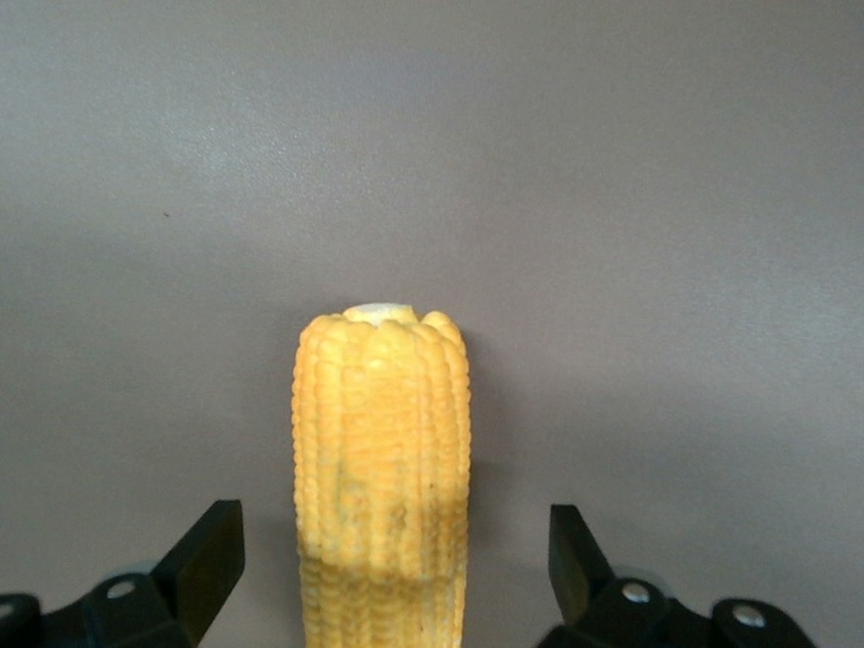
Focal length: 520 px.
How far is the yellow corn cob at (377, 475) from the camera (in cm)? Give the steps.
Real size ~ 4.8 cm
Edge pixels: (296, 475), (467, 475)
Size in the image = 467 - 296 = 171 px
Distance from the camera = focal length * real size / size in the image = 520 * 4.8 / 171 = 14.6 cm
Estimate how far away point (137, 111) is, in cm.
17.6
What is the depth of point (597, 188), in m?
0.171
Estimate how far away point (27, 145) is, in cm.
17.9
